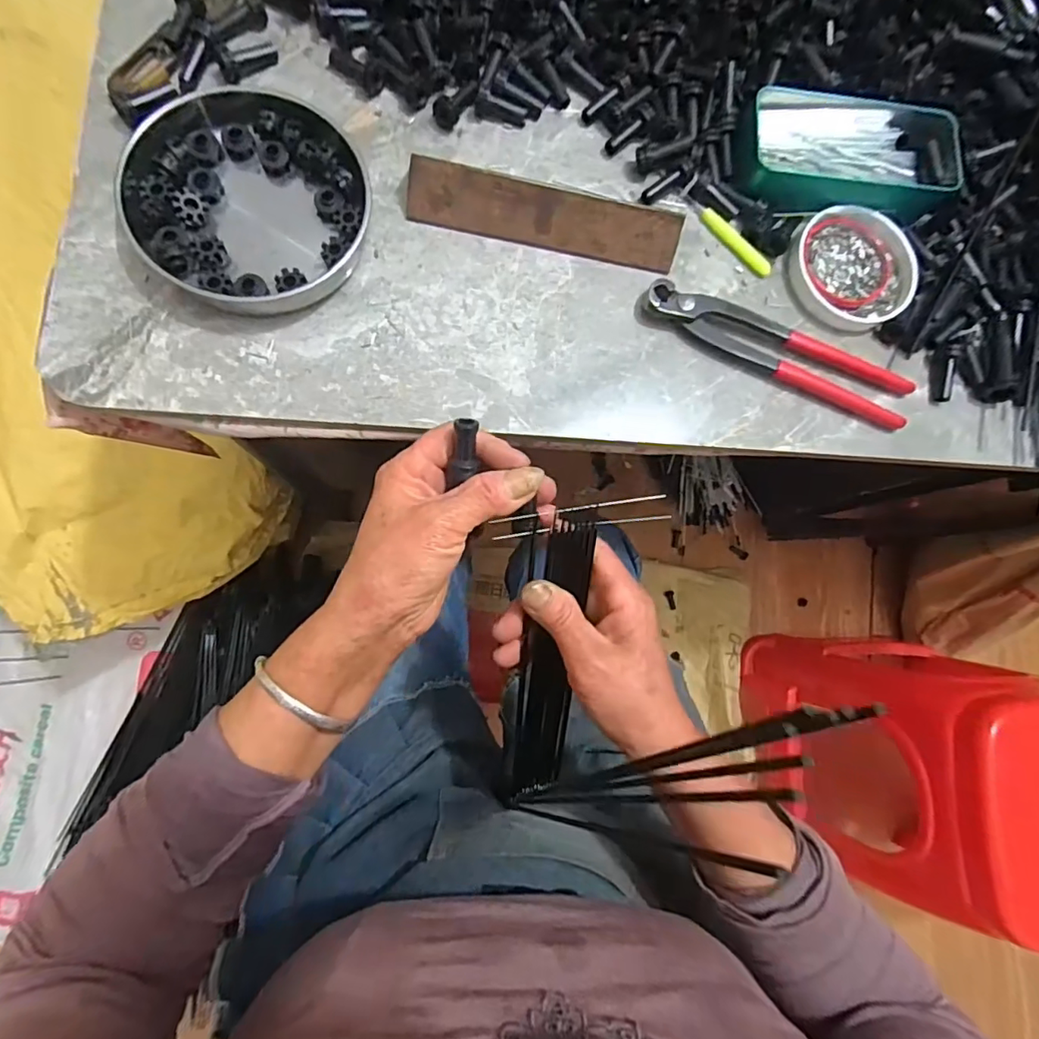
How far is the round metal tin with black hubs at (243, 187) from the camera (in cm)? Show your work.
Edges: (115, 200), (371, 200)
Physical size ~ 16.0 cm
Size in pixels = 371 - 115 = 256 px
Focal length ~ 540 px
Distance from the camera = focal length * physical size / size in pixels = 540 * 16.0 / 256 = 33.8 cm
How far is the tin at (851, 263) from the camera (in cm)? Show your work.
Edges: (784, 270), (918, 270)
Physical size ~ 9.5 cm
Size in pixels = 918 - 784 = 134 px
Distance from the camera = focal length * physical size / size in pixels = 540 * 9.5 / 134 = 38.3 cm
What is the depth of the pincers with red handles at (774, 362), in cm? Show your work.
Edges: (639, 300), (905, 419)
Physical size ~ 19.9 cm
Size in pixels = sqrt((905 - 639)**2 + (419 - 300)**2) = 291 px
Distance from the camera = focal length * physical size / size in pixels = 540 * 19.9 / 291 = 36.9 cm
